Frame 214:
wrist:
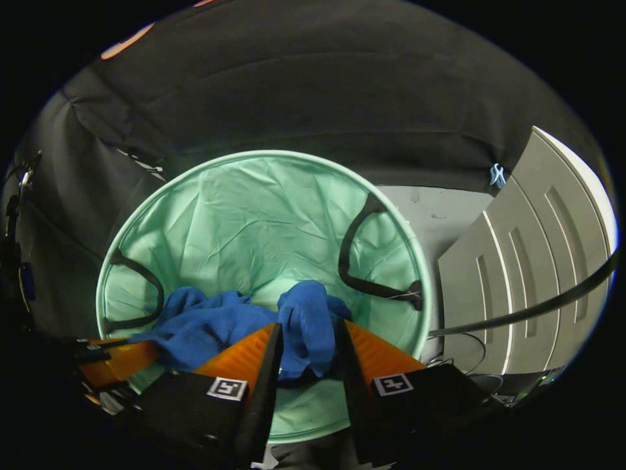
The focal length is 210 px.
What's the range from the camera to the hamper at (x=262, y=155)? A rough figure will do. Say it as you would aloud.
two hundred eighty millimetres
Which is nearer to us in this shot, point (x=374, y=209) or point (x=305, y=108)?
point (x=374, y=209)
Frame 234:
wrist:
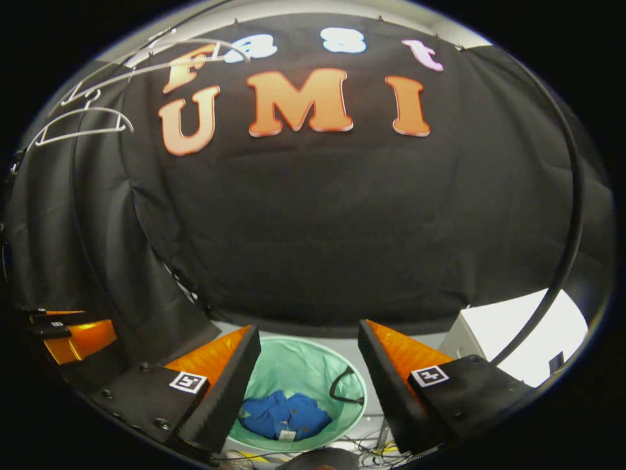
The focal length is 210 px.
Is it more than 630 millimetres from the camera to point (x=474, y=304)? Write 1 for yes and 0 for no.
1
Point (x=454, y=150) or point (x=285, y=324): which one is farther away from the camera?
point (x=285, y=324)
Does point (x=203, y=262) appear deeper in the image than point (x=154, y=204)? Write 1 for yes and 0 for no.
1
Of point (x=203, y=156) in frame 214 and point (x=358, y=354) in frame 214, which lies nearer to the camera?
point (x=358, y=354) in frame 214
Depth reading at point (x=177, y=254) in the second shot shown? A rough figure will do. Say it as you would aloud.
nine hundred eighty-six millimetres
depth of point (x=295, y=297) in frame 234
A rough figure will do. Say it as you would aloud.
one thousand seventy-one millimetres
